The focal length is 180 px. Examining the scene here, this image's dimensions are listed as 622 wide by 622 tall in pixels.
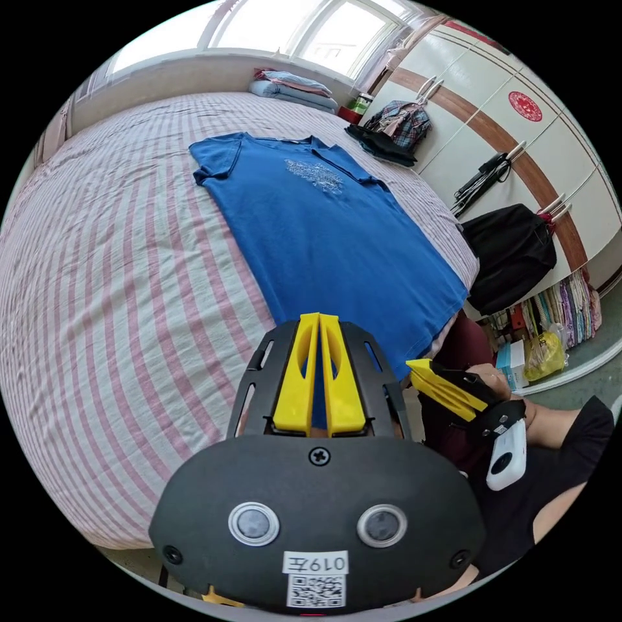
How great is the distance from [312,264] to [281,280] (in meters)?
0.067

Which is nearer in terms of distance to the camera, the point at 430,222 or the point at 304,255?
the point at 304,255

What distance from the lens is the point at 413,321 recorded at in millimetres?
337

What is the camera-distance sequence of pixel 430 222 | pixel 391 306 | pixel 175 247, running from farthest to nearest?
pixel 430 222 > pixel 391 306 > pixel 175 247

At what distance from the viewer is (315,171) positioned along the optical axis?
17.30 inches

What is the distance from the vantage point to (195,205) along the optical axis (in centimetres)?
27.4

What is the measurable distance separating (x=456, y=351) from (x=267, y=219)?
0.651 metres

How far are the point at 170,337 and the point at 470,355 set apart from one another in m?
0.752

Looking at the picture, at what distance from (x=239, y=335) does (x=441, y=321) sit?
0.443m

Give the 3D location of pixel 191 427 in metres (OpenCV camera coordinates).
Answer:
(-0.143, 0.133, 0.162)

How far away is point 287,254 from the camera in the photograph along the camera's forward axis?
294 mm

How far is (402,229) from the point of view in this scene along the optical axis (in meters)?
0.491

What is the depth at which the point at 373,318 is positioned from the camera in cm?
30.6

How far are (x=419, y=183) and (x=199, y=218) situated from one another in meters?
1.280

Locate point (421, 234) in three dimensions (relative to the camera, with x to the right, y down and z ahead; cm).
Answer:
(37.4, -27.5, 52.7)

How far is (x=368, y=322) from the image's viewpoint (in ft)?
0.978

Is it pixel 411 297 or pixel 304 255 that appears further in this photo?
pixel 411 297

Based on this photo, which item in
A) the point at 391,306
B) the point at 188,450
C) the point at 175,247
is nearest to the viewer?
the point at 188,450

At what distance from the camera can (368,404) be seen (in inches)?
2.66

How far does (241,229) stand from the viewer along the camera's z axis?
0.924 feet

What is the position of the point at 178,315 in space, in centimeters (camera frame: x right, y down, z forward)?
(-17.7, 0.0, 20.2)

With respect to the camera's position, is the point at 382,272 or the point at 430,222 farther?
the point at 430,222

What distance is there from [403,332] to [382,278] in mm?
120
